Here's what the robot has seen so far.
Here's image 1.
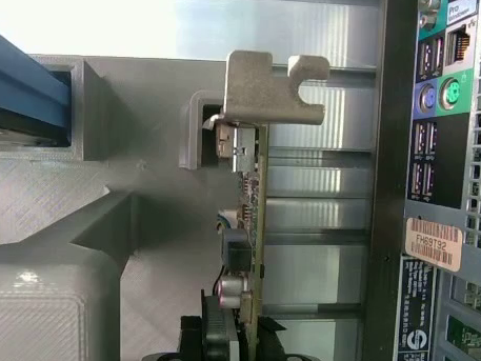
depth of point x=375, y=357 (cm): 20.7
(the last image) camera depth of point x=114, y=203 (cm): 14.5
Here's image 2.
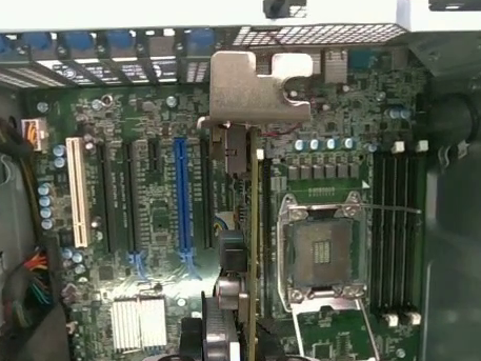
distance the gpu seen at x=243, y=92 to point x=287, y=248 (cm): 25.9
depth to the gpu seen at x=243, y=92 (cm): 10.8
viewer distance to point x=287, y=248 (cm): 35.1
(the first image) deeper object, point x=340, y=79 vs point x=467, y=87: point x=340, y=79
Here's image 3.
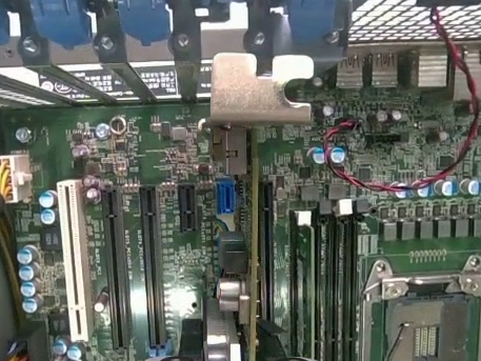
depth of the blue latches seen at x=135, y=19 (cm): 9.9
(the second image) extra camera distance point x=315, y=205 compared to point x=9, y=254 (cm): 7.0
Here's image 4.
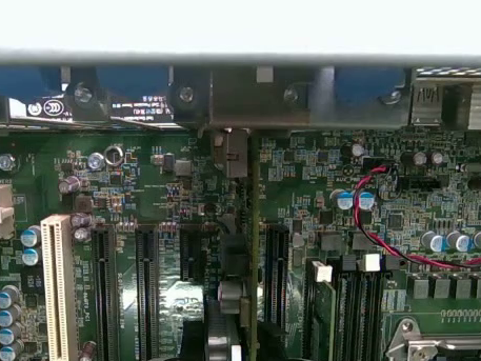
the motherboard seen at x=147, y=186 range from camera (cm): 19.1
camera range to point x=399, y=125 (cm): 8.8
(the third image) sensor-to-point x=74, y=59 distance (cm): 11.2
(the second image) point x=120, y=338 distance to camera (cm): 33.3
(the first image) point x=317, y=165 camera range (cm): 21.1
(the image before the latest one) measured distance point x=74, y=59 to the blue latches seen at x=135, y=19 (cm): 2.5
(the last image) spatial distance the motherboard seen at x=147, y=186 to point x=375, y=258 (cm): 10.8
